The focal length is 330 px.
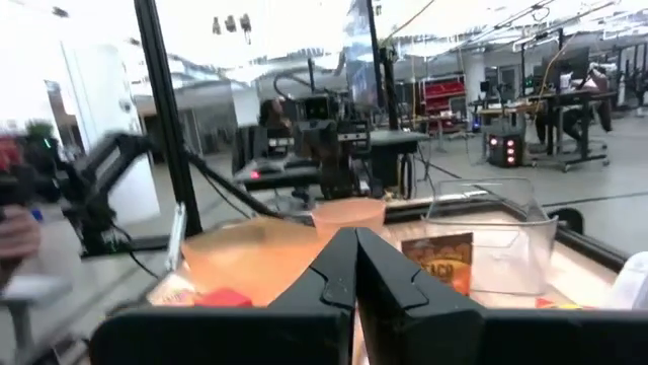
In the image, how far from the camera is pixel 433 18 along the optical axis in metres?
4.779

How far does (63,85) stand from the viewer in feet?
11.006

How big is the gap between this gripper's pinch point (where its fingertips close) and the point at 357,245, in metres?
0.020

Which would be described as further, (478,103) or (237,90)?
(478,103)

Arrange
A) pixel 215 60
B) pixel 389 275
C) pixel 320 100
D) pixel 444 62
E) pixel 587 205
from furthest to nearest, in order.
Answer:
1. pixel 444 62
2. pixel 215 60
3. pixel 587 205
4. pixel 320 100
5. pixel 389 275

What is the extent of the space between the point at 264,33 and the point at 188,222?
14.260 feet

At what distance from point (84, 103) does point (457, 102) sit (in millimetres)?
4799

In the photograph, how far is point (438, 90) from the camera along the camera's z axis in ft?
16.308

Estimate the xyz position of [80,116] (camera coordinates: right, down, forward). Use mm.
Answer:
(-2464, -691, 3311)

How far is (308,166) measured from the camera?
4.413 ft

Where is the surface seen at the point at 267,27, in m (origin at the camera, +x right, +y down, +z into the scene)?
(-0.766, -2.148, 4.515)

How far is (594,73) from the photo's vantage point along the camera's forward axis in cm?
428.0

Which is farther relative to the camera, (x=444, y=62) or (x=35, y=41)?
(x=444, y=62)

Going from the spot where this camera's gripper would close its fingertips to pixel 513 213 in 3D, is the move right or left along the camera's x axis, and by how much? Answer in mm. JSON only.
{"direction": "right", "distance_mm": 404}

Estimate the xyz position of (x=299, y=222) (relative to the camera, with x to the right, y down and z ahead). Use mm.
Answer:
(-61, 95, 824)

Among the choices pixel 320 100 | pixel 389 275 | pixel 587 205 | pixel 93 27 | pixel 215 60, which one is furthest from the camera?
pixel 215 60

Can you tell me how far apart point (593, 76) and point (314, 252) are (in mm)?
5362

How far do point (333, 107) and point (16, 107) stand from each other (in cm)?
395.1

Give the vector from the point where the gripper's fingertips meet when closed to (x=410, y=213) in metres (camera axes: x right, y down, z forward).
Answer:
(0.198, 0.051, 0.682)

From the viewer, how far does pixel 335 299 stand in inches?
2.39

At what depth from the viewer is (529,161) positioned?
4.693 metres

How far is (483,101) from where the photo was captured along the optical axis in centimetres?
494.3

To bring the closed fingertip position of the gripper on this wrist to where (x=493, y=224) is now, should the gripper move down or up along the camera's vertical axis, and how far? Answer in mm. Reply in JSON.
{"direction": "down", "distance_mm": 33}

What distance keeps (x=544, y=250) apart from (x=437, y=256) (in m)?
0.161

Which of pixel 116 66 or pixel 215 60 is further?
pixel 215 60

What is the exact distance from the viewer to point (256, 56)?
14.929ft

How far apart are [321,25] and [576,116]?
3696 mm
